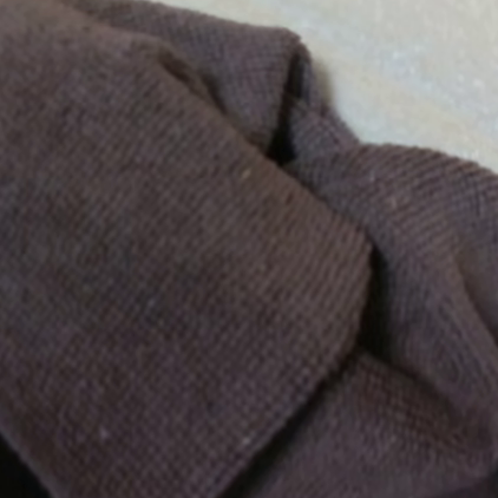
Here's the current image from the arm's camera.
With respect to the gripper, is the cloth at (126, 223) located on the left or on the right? To reach the cloth at (126, 223), the hand has to go left.
